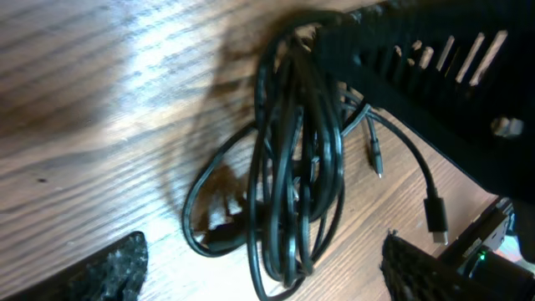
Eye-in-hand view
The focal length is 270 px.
The Euclidean distance from the gripper fingertips to the small connector located at (435, 218) is 11.4 centimetres.
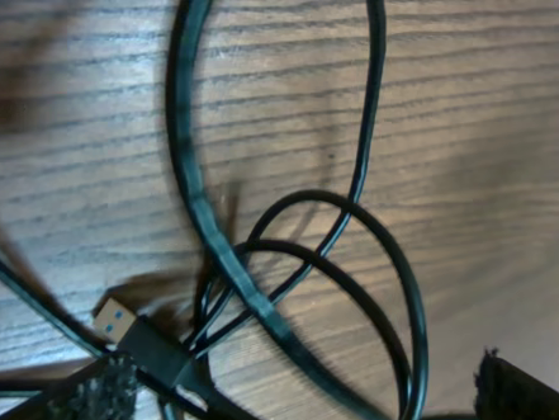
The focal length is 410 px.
The Euclidean distance from the gripper fingertips to the small connector located at (114, 319) is 9.3 centimetres.
